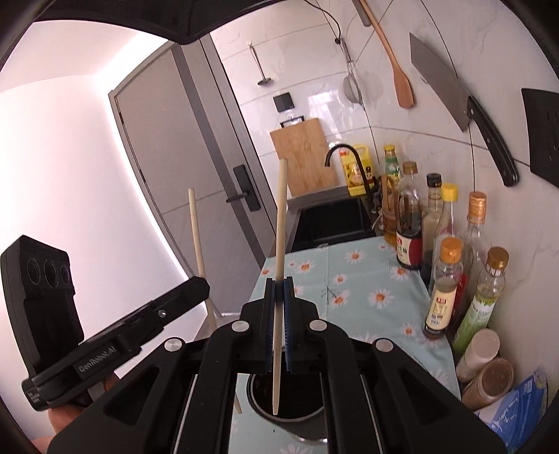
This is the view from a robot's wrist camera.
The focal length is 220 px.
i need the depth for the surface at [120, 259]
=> 113.5 centimetres
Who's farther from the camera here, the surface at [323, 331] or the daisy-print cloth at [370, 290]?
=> the daisy-print cloth at [370, 290]
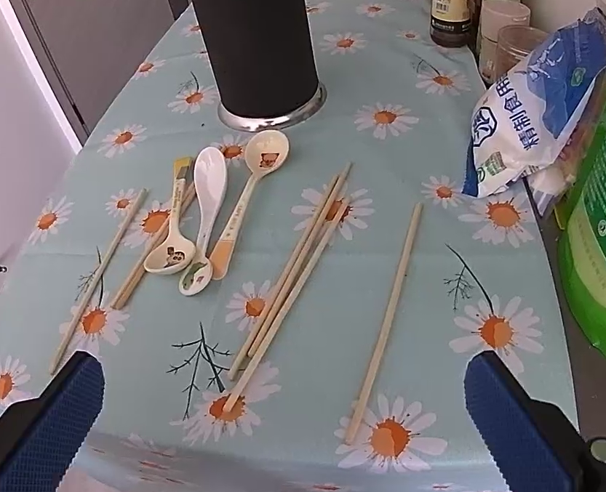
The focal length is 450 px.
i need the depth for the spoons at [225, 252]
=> 33.2 centimetres
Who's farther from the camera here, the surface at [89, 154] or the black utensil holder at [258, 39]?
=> the surface at [89, 154]
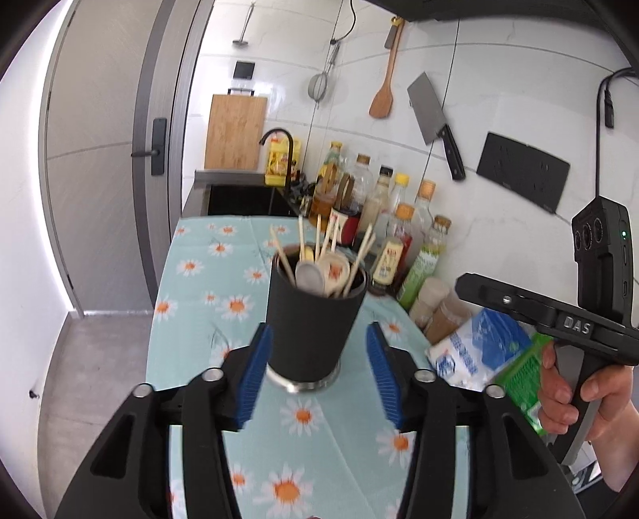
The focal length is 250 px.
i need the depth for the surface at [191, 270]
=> 46.2 centimetres
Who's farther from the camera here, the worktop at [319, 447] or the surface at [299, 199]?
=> the surface at [299, 199]
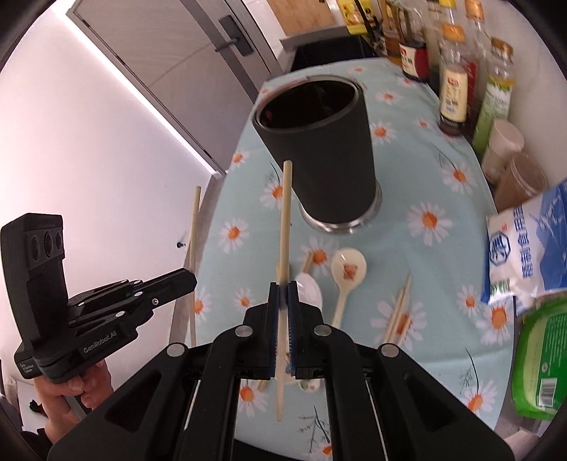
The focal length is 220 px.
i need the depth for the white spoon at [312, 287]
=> 23.4 centimetres
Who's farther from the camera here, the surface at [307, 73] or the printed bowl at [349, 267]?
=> the surface at [307, 73]
